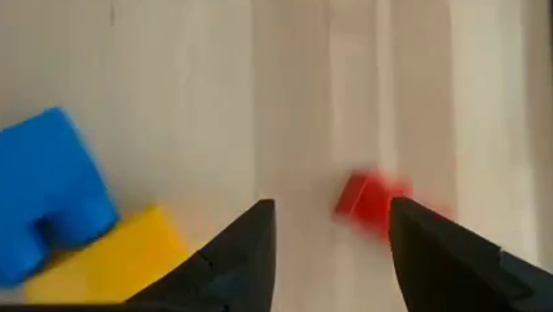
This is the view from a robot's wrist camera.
How much is the distance from the red brick located at column 371, row 200 to the spot at column 238, row 141?
[1] 11.3in
[2] 7.5in
[3] 5.0in
[4] 3.3in
[4]
How much is the distance from the spot at column 102, row 198 to the spot at column 370, row 272?
[1] 6.3in
[2] 4.4in
[1]
How much is the distance from the spot at column 223, row 154 to the spot at column 354, row 52?
[1] 4.1in
[2] 2.0in
[1]
How much is the distance from the spot at column 407, row 44 to the spot at column 379, row 304?
[1] 13.0in
[2] 6.5in
[2]
Am I right that the spot at column 238, row 141 is closer to the camera than the spot at column 407, row 44, or not?
[1] No
[2] Yes
[2]
I need to know if the red brick located at column 371, row 200 is closer than 17in to the camera.
[1] No
[2] Yes
[2]
What's the range from the camera to the spot at column 354, row 52?
[1] 22.0in
[2] 48.2in
[3] 10.1in
[4] 105.5in
[3]
How far does the spot at column 370, row 272 lie from the point of view of this shot?
[1] 4.8in
[2] 10.0in
[2]
